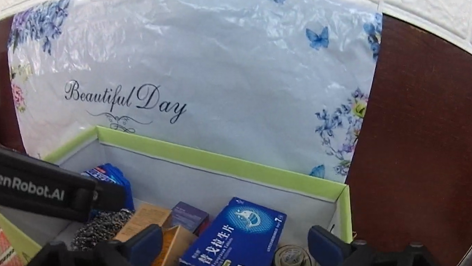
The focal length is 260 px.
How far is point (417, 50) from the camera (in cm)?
15.5
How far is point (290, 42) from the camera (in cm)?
18.4
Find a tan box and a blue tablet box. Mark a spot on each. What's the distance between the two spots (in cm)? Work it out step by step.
Tan box: at (147, 215), depth ≈ 22.1 cm
Blue tablet box: at (228, 262), depth ≈ 16.9 cm
Gap across the image ≈ 7.7 cm
Depth gap = 22.1 - 16.9 = 5.2 cm
Total distance = √(gap across the image² + depth gap²) = √(7.7² + 5.2²) = 9.3 cm
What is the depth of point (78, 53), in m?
0.235
